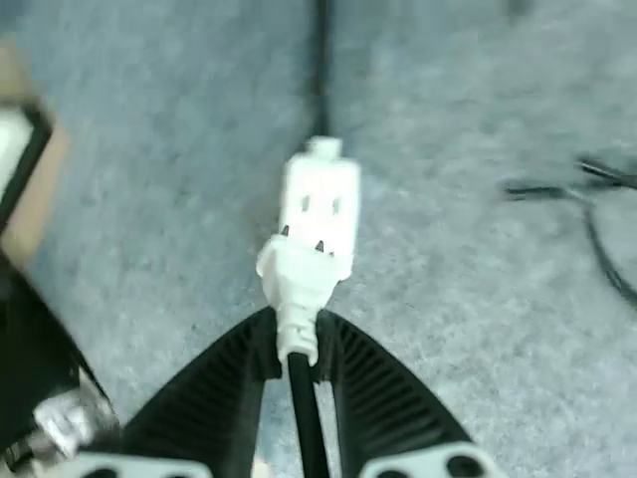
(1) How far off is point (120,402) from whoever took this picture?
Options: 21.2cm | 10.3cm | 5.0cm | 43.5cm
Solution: 21.2cm
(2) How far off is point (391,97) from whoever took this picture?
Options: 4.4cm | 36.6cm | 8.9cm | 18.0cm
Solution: 18.0cm
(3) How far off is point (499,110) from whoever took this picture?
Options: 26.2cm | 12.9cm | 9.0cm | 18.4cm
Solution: 18.4cm
